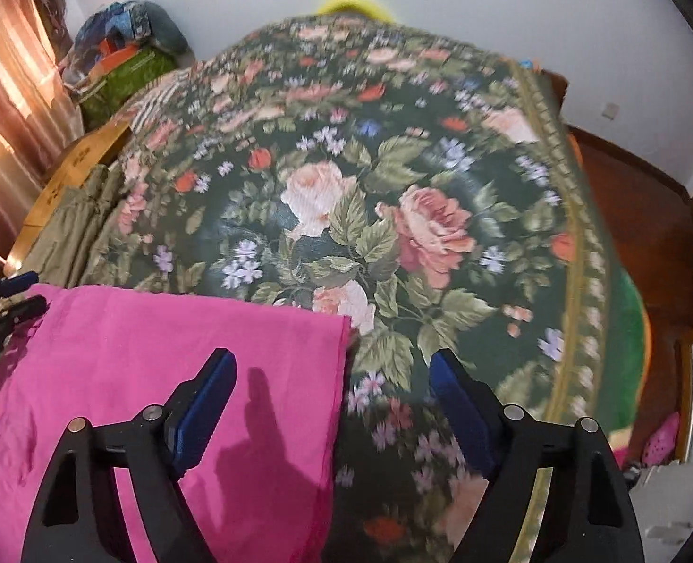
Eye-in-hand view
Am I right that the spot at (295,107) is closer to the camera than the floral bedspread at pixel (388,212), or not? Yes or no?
no
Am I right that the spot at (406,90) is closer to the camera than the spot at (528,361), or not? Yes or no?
no
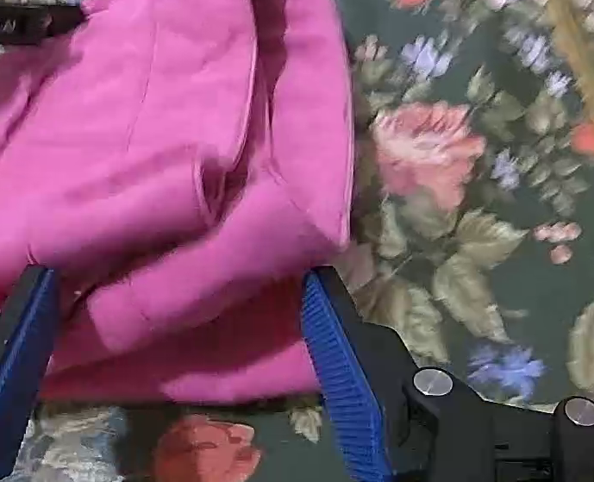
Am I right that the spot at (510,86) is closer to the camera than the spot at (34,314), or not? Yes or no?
no
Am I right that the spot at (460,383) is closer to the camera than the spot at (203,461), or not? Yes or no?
yes
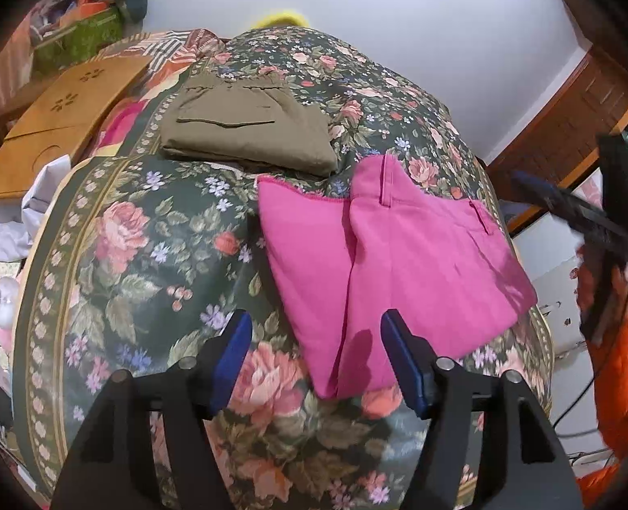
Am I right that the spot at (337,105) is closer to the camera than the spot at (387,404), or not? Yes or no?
no
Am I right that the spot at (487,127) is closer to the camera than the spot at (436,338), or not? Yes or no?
no
